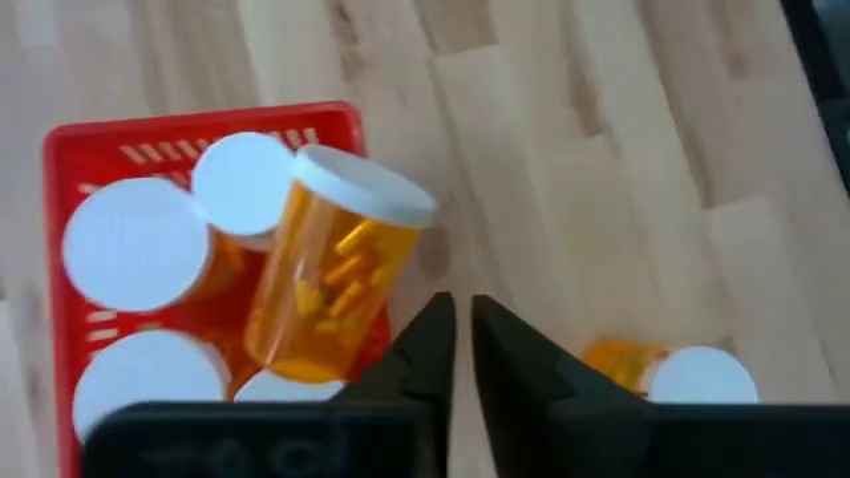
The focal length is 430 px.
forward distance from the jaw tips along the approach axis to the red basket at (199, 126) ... 7.0 centimetres
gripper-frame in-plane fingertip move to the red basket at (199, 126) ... left 9.7 centimetres, up 4.1 centimetres
